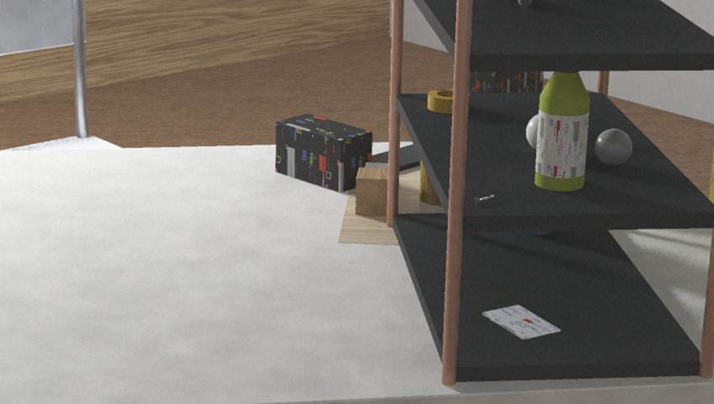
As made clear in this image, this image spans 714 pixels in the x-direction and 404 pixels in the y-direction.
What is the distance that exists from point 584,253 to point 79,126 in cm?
183.2

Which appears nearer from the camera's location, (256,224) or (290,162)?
(256,224)

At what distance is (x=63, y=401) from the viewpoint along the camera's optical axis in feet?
5.20

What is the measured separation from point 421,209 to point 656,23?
588 millimetres

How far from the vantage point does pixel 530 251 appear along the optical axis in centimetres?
198.1

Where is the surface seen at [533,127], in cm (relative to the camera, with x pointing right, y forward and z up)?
(20.8, 178.7, 8.8)

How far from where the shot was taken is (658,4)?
5.873 feet

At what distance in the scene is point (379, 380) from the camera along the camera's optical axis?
1.65m

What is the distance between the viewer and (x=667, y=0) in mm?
5530

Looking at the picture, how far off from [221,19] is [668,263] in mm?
4306

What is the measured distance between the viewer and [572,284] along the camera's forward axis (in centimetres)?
187.4

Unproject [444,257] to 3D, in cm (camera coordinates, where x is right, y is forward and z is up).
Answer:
(11.2, 195.5, -7.1)

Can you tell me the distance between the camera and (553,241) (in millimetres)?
2016

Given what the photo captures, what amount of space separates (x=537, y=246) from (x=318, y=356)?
42.6cm

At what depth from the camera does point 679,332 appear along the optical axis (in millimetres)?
1737

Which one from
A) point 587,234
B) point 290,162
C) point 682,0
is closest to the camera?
point 587,234

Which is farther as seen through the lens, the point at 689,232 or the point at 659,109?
the point at 659,109
